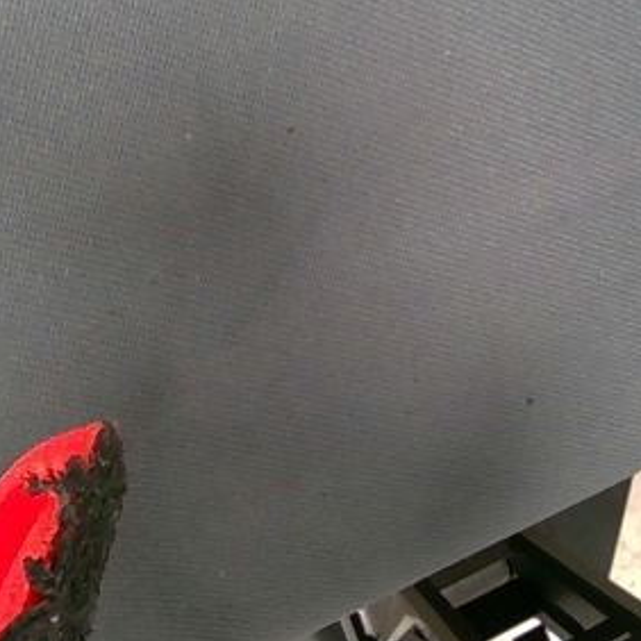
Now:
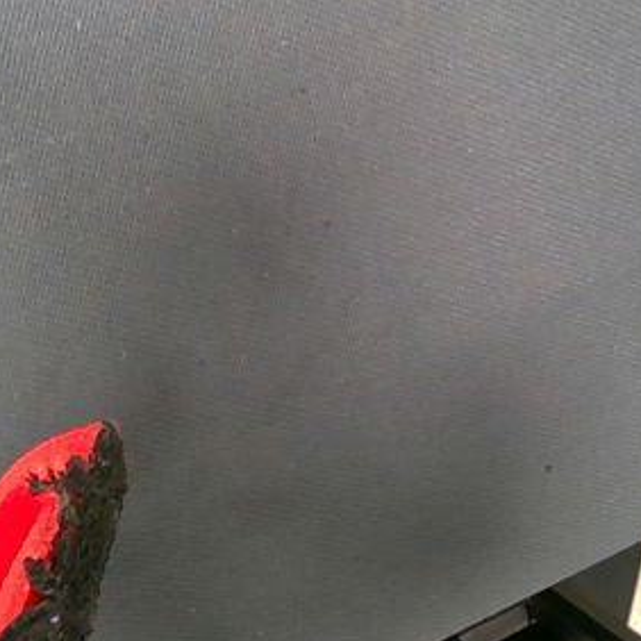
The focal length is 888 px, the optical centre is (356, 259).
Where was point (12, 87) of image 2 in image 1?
out of view
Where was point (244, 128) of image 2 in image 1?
[197, 21]
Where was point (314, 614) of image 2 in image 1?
[280, 554]
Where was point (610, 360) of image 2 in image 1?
[596, 285]
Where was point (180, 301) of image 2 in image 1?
[129, 212]
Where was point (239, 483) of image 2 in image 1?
[197, 413]
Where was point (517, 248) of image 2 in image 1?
[497, 162]
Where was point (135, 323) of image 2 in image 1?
[79, 237]
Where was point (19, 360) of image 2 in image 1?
out of view
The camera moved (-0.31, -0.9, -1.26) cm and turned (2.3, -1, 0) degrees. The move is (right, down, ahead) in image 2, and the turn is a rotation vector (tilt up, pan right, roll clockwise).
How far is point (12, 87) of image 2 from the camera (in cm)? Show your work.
In image 1: out of view, so can't triangulate
Depth ≈ 13.8 cm
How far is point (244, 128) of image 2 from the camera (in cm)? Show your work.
In image 1: (197, 21)
Lens distortion: small
Corrected for the turn = (197, 21) rotated by (-2.3, 1, 0) degrees = (214, 59)
Parallax in y = 59 - 128 = -69 px
Pixels from centre = 59 - 259 = -200 px
Depth = (focal length · move down - pixels from centre · move ahead) / parallax = (888 · (-0.9) - (-200) · (-1.26)) / (-69) = (-799.2 - 252) / (-69) = -1051.2 / (-69) = 15.2 cm
